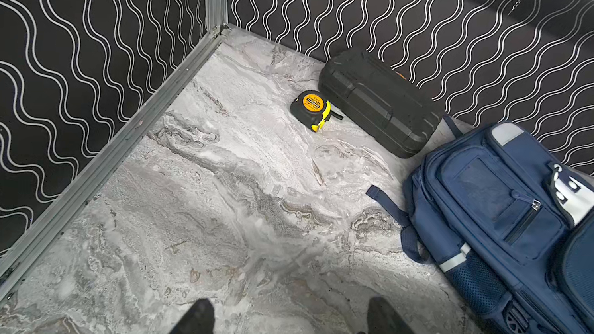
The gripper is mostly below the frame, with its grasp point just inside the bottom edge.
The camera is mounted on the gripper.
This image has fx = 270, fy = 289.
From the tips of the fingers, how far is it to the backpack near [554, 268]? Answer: About 450 mm from the backpack near [554, 268].
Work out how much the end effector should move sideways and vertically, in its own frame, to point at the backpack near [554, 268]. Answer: Move the gripper 354 mm to the right and 190 mm down.
